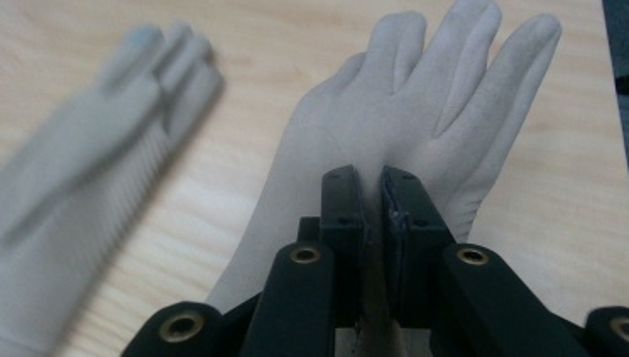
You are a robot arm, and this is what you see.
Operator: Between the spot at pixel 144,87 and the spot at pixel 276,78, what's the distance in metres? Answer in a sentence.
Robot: The spot at pixel 144,87 and the spot at pixel 276,78 sit about 0.077 m from each other.
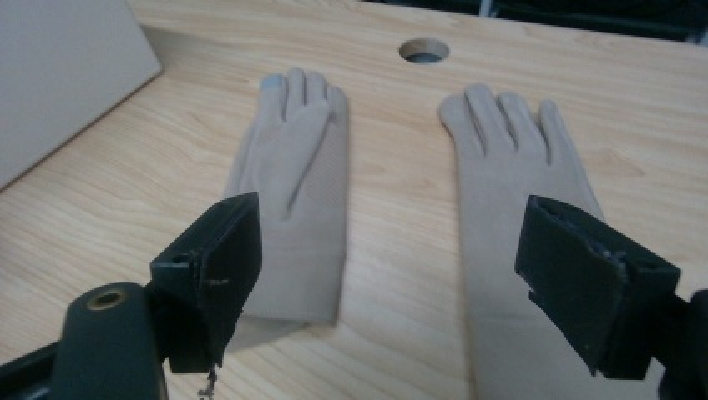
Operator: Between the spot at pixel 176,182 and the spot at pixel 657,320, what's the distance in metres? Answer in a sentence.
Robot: The spot at pixel 176,182 and the spot at pixel 657,320 sit about 0.282 m from each other.
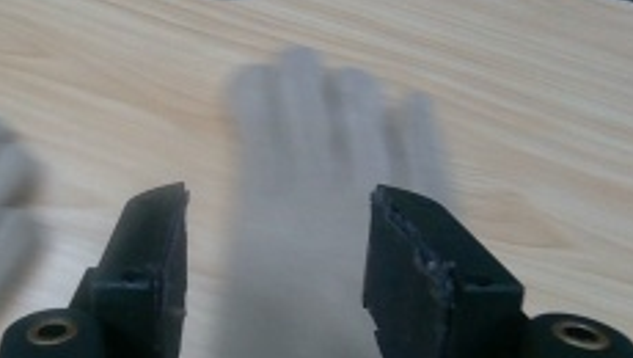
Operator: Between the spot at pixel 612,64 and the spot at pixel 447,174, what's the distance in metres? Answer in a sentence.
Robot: The spot at pixel 612,64 and the spot at pixel 447,174 sit about 0.128 m from each other.
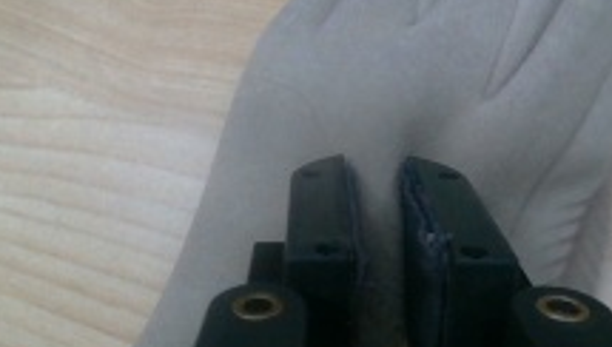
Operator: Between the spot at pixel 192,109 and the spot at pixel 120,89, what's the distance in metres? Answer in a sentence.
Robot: The spot at pixel 192,109 and the spot at pixel 120,89 sit about 0.023 m from each other.
